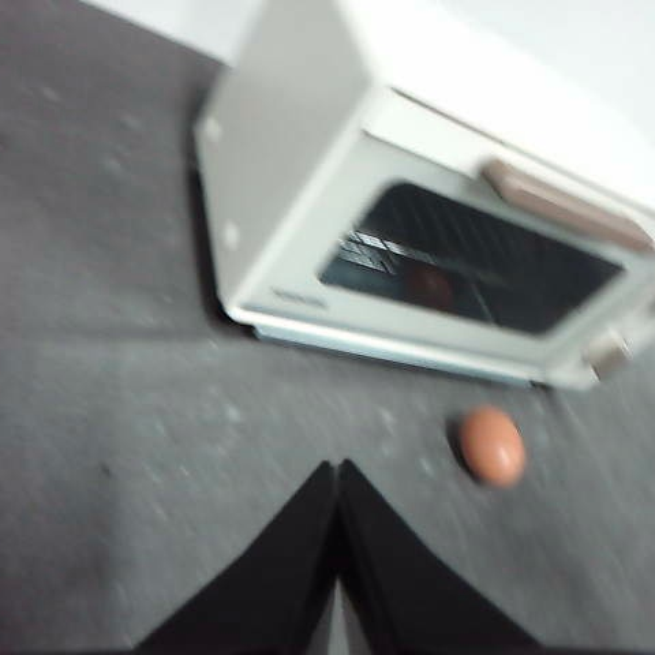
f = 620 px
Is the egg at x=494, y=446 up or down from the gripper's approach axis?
down
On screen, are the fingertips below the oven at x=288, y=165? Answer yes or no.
yes
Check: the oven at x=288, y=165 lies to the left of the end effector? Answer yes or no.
yes
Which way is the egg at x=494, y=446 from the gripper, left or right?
right
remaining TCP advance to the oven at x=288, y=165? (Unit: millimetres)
246 millimetres
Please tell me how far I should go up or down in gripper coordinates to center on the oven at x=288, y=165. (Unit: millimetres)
up by 35 millimetres
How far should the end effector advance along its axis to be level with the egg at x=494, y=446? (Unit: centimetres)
28.0 centimetres
